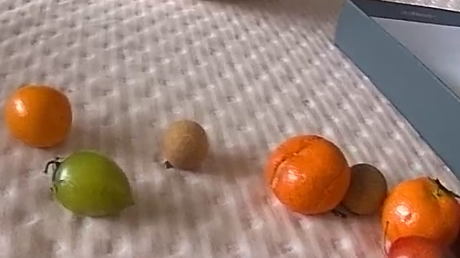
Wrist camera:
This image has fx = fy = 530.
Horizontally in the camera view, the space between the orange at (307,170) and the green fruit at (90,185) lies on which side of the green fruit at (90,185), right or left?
Right
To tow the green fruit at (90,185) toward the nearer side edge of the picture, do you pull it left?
Yes
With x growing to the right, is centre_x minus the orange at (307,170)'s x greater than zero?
No
